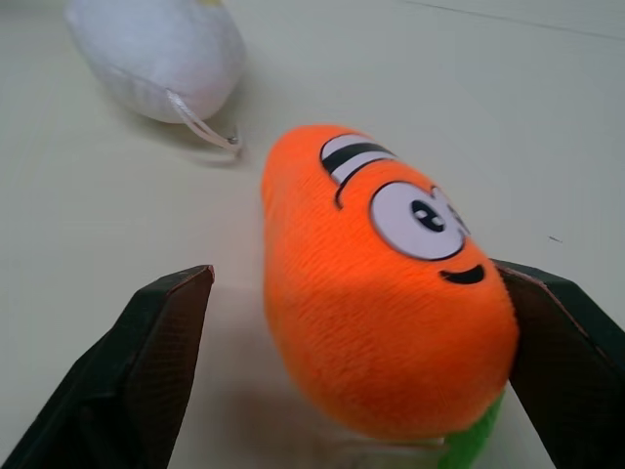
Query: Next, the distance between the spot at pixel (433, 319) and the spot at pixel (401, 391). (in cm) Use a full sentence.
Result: The straight-line distance between the spot at pixel (433, 319) and the spot at pixel (401, 391) is 1.5cm.
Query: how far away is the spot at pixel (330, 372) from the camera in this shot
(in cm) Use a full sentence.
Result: The distance between the camera and the spot at pixel (330, 372) comes out to 7.5cm.
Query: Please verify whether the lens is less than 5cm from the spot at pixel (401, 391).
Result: No
